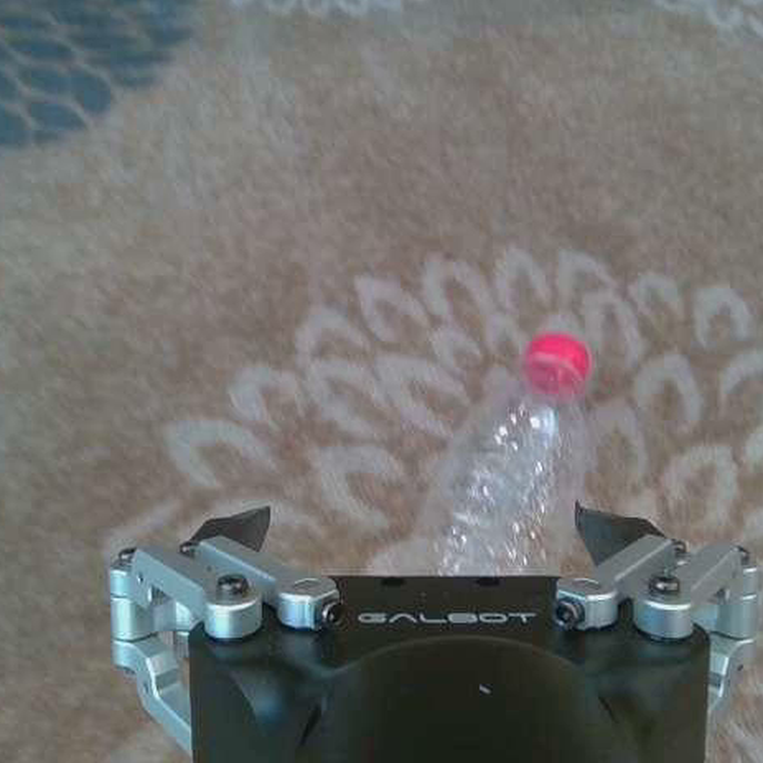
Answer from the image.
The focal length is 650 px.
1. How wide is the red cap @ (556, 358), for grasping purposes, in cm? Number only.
3
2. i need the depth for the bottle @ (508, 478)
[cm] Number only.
32
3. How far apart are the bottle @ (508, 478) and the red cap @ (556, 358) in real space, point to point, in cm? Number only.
7
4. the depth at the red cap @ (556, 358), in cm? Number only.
34
